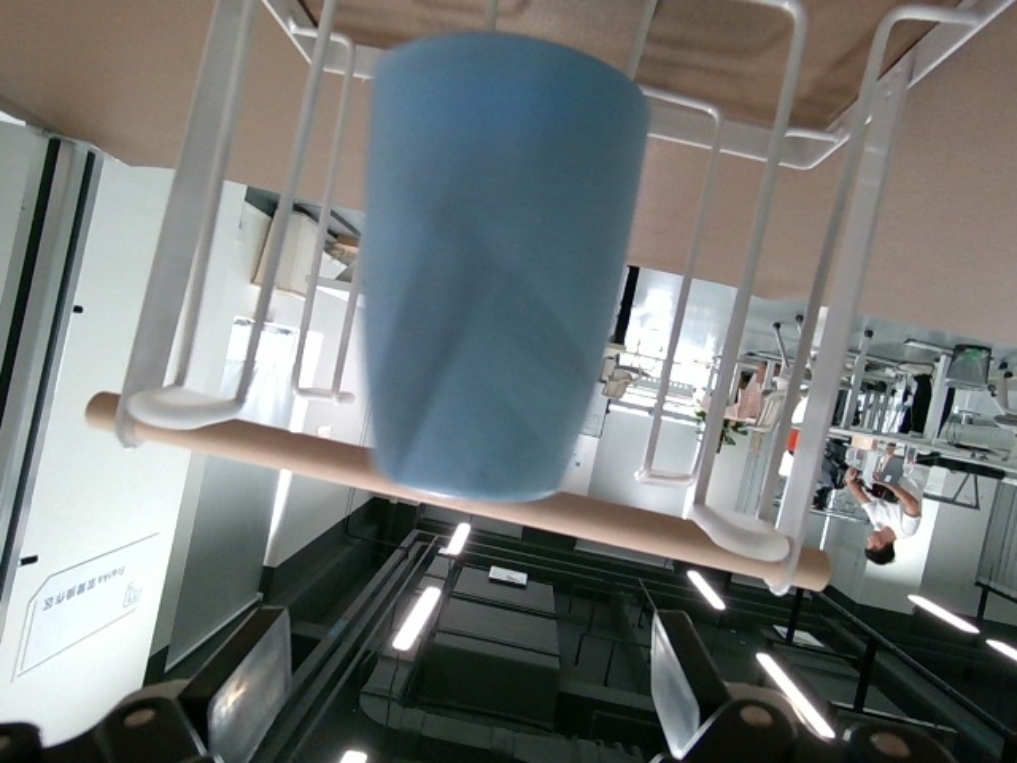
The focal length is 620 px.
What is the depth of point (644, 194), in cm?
37.9
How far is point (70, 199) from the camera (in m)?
0.574
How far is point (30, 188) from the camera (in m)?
0.550
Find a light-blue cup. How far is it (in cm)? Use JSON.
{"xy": [510, 139], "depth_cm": 12.8}
